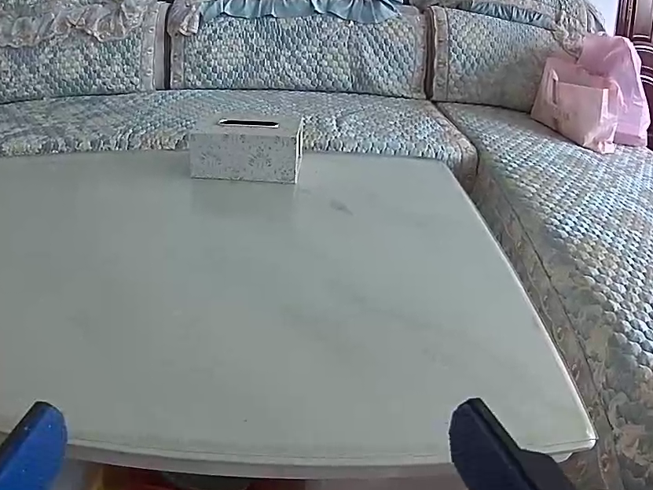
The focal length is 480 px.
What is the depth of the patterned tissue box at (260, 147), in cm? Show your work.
Real size ≈ 19.3 cm
Edges: (188, 146), (300, 149)
Size in the image = √((300 - 188)² + (149 - 146)²) = 112 px
Distance = focal length × real size / size in the image = 480 × 19.3 / 112 = 82.7 cm
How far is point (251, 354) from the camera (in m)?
0.489
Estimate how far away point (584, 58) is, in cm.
131.8
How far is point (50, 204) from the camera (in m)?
0.783
